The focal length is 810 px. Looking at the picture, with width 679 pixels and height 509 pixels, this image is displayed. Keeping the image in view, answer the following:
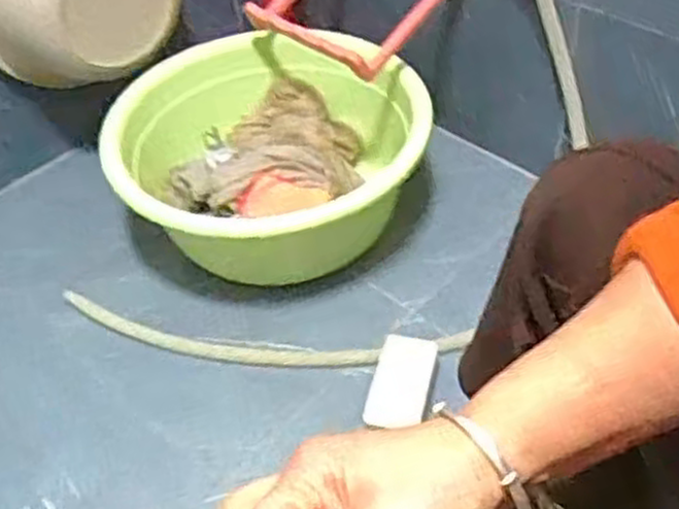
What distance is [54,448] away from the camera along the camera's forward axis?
0.91m

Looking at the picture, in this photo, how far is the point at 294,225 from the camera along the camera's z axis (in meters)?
0.86

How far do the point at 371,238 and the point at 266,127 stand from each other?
0.25 meters

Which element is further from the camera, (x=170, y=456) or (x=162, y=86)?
(x=162, y=86)

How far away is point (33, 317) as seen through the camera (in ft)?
3.39

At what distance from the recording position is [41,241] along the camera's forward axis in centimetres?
109.6

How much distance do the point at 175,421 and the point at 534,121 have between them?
0.62 meters

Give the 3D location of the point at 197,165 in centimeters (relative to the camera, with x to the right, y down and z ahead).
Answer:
(-18.1, -11.4, 104.1)

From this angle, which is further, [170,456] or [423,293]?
[423,293]

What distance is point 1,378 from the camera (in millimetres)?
978

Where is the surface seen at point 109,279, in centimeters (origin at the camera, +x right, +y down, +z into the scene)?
(-29.3, 3.2, 105.6)

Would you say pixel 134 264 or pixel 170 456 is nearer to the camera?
pixel 170 456

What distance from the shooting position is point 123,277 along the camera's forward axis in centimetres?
105.5

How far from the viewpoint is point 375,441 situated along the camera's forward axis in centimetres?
33.6

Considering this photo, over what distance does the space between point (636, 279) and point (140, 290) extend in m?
0.79

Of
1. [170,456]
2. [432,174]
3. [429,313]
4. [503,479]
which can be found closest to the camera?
[503,479]

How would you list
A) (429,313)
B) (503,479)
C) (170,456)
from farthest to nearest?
1. (429,313)
2. (170,456)
3. (503,479)

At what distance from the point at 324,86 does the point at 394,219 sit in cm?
23.0

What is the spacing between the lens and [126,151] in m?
1.04

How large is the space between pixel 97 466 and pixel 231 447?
0.470 feet

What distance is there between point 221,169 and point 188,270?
0.14m

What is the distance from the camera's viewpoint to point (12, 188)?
3.901 feet

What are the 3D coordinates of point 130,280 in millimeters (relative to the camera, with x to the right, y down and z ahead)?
(-266, 33, 1051)
